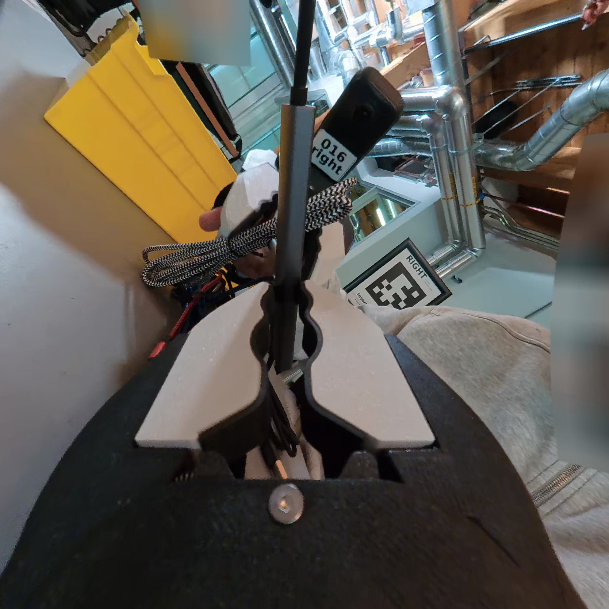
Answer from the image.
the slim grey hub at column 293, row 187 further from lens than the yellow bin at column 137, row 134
No.

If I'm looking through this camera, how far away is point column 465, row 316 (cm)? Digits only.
40.9

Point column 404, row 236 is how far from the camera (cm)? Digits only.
341.3

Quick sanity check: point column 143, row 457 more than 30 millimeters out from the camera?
Yes.

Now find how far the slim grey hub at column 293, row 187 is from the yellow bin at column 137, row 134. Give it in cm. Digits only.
23.1

